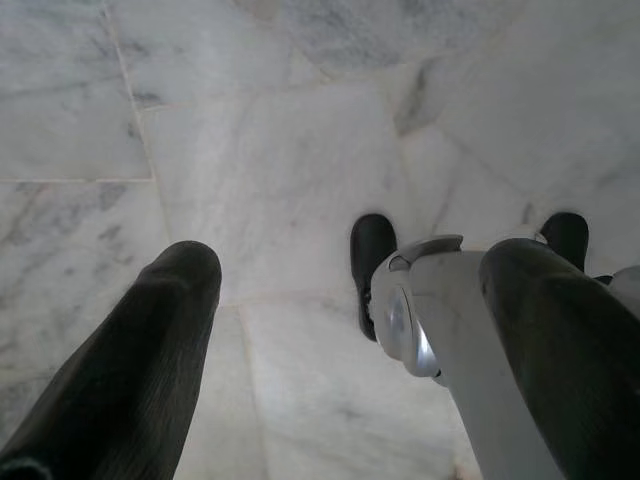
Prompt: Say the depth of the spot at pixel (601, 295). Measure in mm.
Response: 72 millimeters

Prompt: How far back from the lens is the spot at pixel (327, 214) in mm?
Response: 599 millimeters

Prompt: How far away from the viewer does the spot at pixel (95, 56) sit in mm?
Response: 577 millimeters

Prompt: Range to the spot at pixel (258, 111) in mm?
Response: 581 millimeters

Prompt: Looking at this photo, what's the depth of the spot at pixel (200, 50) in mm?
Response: 571 millimeters

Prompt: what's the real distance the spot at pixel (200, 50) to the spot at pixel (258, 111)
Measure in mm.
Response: 116 millimeters

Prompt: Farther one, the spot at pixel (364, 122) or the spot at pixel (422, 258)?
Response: the spot at pixel (364, 122)

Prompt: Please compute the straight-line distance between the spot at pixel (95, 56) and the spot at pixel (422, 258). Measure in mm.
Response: 579 millimeters

